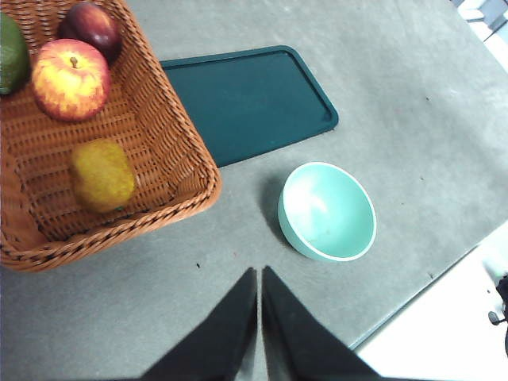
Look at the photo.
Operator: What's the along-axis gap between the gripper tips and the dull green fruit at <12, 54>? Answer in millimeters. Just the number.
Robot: 256
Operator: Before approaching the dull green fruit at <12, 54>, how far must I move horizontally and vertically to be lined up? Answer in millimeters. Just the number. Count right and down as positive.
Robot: (-233, -73)
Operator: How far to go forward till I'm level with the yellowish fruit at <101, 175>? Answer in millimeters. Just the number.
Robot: 199
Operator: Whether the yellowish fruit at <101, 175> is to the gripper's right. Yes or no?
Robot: no
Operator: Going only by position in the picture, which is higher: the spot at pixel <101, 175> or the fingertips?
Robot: the spot at pixel <101, 175>
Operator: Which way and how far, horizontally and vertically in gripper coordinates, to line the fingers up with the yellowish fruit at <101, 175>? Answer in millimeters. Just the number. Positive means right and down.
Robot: (-141, 29)
